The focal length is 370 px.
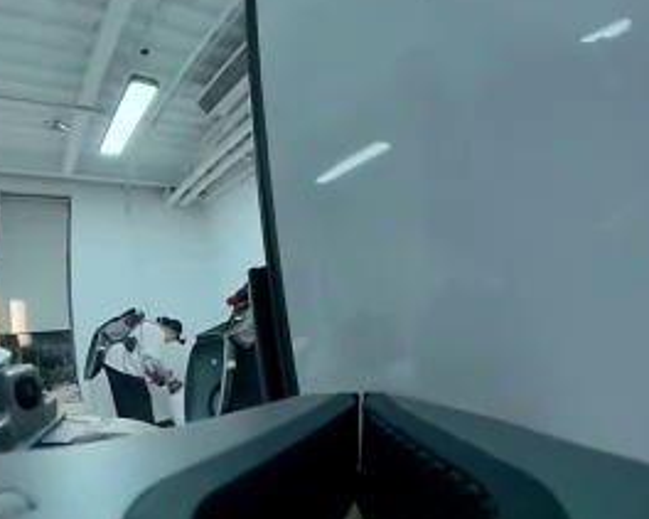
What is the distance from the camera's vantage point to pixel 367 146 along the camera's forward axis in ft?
0.791

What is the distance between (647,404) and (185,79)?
3.018 metres

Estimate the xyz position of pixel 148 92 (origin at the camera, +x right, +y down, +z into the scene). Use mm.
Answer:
(-1180, -1070, 2193)

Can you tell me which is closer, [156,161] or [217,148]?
[217,148]

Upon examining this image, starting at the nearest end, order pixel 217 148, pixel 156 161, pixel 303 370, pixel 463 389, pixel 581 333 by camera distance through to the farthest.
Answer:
pixel 581 333 → pixel 463 389 → pixel 303 370 → pixel 217 148 → pixel 156 161

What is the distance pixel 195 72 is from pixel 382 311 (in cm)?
281.0

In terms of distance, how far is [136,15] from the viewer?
183.4cm

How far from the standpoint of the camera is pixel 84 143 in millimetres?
3106

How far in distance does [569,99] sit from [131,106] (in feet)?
9.130

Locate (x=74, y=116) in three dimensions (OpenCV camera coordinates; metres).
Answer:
(-1.981, -1.060, 2.514)

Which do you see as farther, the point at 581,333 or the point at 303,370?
the point at 303,370

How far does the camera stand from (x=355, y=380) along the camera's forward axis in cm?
26.2

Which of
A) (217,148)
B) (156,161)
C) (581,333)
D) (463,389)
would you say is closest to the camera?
(581,333)

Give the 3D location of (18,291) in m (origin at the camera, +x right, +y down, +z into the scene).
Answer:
(-3.138, 0.399, 3.299)

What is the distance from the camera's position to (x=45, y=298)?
3.488 m

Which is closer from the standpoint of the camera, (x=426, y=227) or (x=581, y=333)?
(x=581, y=333)

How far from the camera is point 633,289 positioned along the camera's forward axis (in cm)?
13.0

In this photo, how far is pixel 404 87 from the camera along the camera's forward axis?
0.705ft

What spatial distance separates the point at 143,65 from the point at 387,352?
2.812 m

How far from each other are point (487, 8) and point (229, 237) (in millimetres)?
4144

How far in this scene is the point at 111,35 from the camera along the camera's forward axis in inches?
68.55

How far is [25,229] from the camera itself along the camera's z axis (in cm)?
337.6

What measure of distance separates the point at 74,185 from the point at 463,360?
454.0 centimetres
